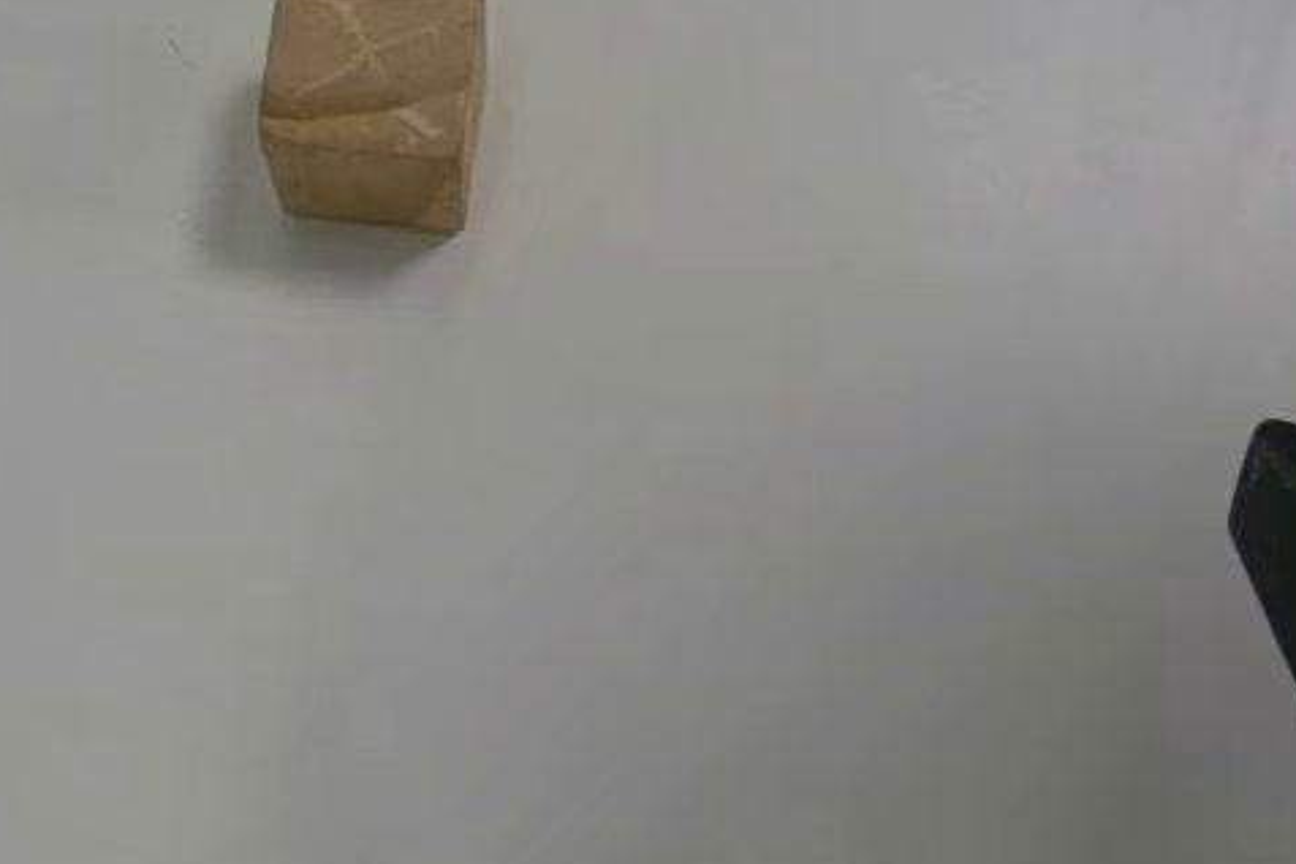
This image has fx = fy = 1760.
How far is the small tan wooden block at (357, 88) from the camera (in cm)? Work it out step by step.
True size ≈ 2.6 cm
Endpoints: (265, 77), (481, 104)
Size in the image = √((481 - 265)² + (104 - 77)²) = 218 px
Depth = focal length × true size / size in the image = 1760 × 2.6 / 218 = 21.0 cm
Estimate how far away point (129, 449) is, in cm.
23.1
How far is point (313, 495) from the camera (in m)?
0.229
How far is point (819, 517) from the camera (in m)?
0.226
